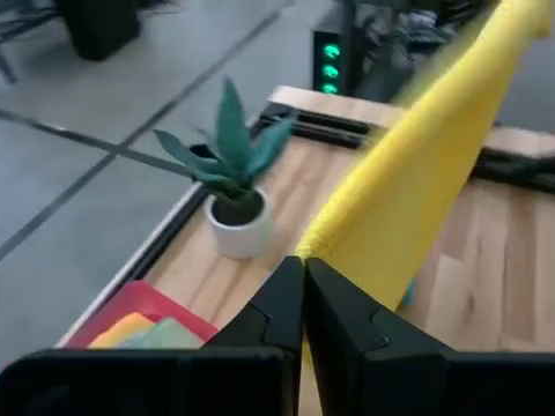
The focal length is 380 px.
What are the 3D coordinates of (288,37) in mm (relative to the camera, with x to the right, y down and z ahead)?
(95, -1462, 3215)

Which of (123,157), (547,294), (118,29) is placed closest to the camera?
(547,294)

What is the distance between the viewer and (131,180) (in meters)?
2.090

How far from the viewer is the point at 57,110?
8.718 feet

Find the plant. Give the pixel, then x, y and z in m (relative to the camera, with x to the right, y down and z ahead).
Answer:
(232, 173), at (-0.062, -0.048, 0.527)

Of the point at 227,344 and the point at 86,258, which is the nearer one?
the point at 227,344

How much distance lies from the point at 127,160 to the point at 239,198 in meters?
1.913

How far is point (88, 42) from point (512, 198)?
11.023ft

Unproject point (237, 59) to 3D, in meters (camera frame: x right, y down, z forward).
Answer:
(-0.320, -1.193, 3.011)

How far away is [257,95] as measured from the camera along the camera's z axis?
261.4cm

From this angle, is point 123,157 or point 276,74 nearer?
point 123,157

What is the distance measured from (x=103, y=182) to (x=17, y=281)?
669mm

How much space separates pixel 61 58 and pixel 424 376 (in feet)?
12.943

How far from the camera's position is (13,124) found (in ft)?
8.470

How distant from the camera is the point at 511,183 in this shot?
2.204 feet

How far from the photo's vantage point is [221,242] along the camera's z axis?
0.585 meters

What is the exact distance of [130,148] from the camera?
90.14 inches

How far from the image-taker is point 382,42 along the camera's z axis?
253.4 cm
